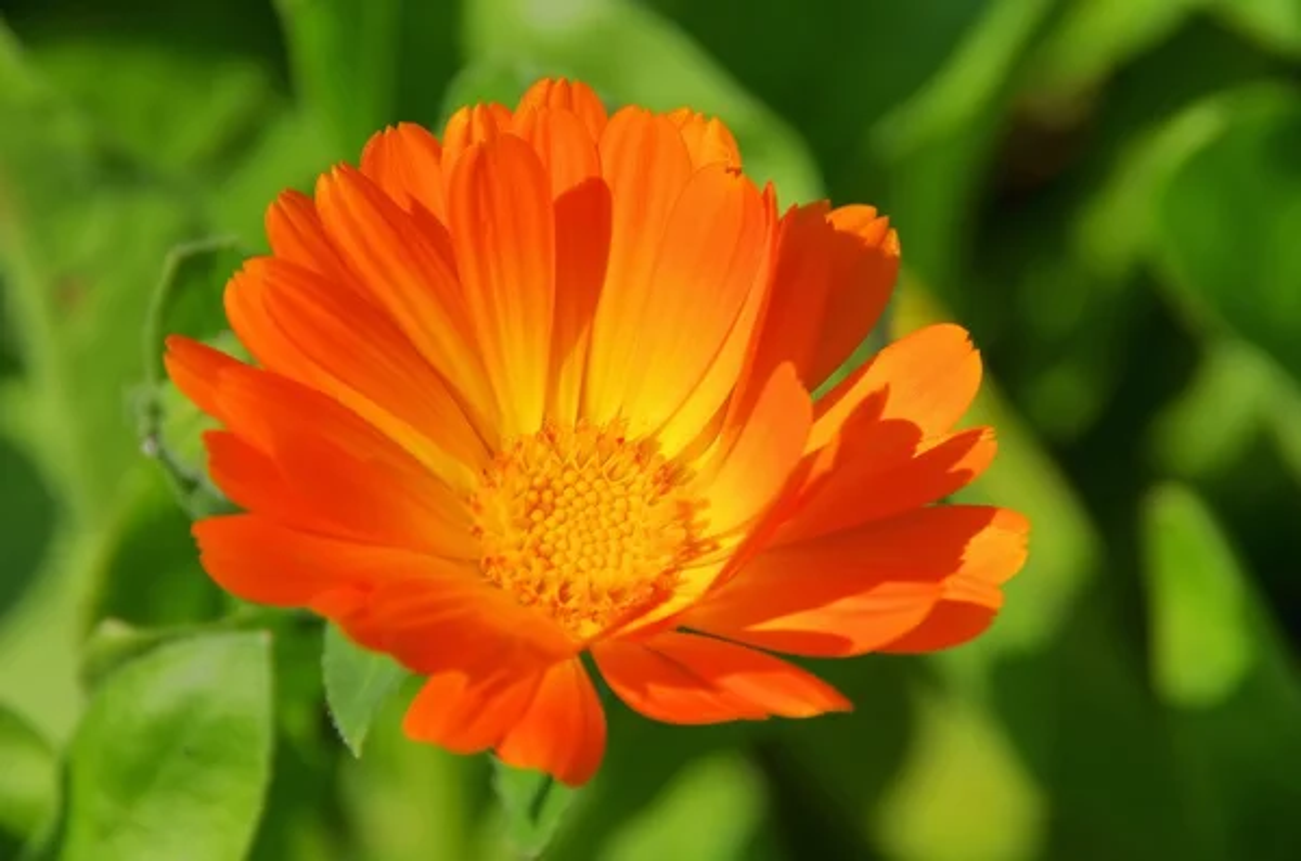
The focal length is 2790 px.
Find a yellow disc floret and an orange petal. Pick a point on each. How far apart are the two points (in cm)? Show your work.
Yellow disc floret: pixel (586, 523), depth ≈ 19.6 cm
Orange petal: pixel (866, 580), depth ≈ 17.2 cm
Gap in the image plane ≈ 1.8 cm
Depth gap = 19.6 - 17.2 = 2.4 cm
Total distance = √(gap in the image plane² + depth gap²) = √(1.8² + 2.4²) = 3.0 cm
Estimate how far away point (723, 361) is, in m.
0.19
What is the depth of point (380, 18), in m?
0.23
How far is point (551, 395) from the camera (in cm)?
19.8
